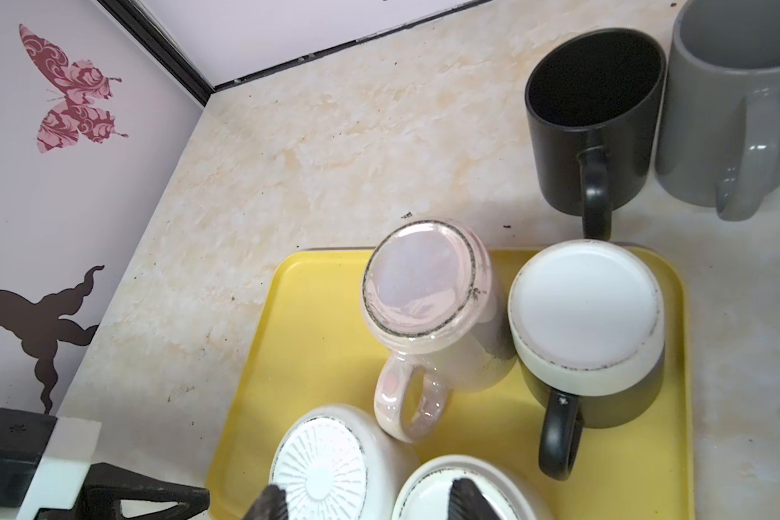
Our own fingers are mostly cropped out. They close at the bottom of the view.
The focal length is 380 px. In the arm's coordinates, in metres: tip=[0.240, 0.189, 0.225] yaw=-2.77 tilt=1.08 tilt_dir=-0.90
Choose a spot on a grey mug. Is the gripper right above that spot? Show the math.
Grey mug: at (776, 29)
Going straight down, the gripper lands at: (517, 514)
Gap right in the picture ≈ 0.208 m
Gap up in the picture ≈ 0.226 m
Picture right, in the arm's axes = (cos(yaw), sin(yaw)) = (cos(-2.77), sin(-2.77)) = (-0.932, -0.363)
Picture up, in the arm's axes = (-sin(yaw), cos(yaw)) = (0.363, -0.932)
Move = gap right × picture right + gap up × picture up = 0.208 × (-0.932, -0.363) + 0.226 × (0.363, -0.932) = (-0.112, -0.286) m
Goal = tip + move = (0.240, 0.189) + (-0.112, -0.286) = (0.128, -0.097) m
Distance to move = √((-0.112)² + (-0.286)²) = 0.307 m
Lined up (within 0.02 m)? 0.307 ≥ 0.02, so no
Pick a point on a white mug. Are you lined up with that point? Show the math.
White mug: at (432, 301)
Going straight down, the gripper lands at: (517, 514)
Gap right in the picture ≈ -0.005 m
Gap up in the picture ≈ 0.097 m
Picture right, in the arm's axes = (cos(yaw), sin(yaw)) = (cos(-2.77), sin(-2.77)) = (-0.932, -0.363)
Picture up, in the arm's axes = (-sin(yaw), cos(yaw)) = (0.363, -0.932)
Move = gap right × picture right + gap up × picture up = -0.005 × (-0.932, -0.363) + 0.097 × (0.363, -0.932) = (0.040, -0.089) m
Goal = tip + move = (0.240, 0.189) + (0.040, -0.089) = (0.280, 0.100) m
Distance to move = √(0.040² + (-0.089)²) = 0.098 m
Lined up (within 0.02 m)? 0.098 ≥ 0.02, so no
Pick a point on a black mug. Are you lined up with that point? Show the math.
Black mug: at (593, 93)
Going straight down, the gripper lands at: (517, 514)
Gap right in the picture ≈ 0.121 m
Gap up in the picture ≈ 0.259 m
Picture right, in the arm's axes = (cos(yaw), sin(yaw)) = (cos(-2.77), sin(-2.77)) = (-0.932, -0.363)
Picture up, in the arm's axes = (-sin(yaw), cos(yaw)) = (0.363, -0.932)
Move = gap right × picture right + gap up × picture up = 0.121 × (-0.932, -0.363) + 0.259 × (0.363, -0.932) = (-0.019, -0.285) m
Goal = tip + move = (0.240, 0.189) + (-0.019, -0.285) = (0.221, -0.096) m
Distance to move = √((-0.019)² + (-0.285)²) = 0.286 m
Lined up (within 0.02 m)? 0.286 ≥ 0.02, so no
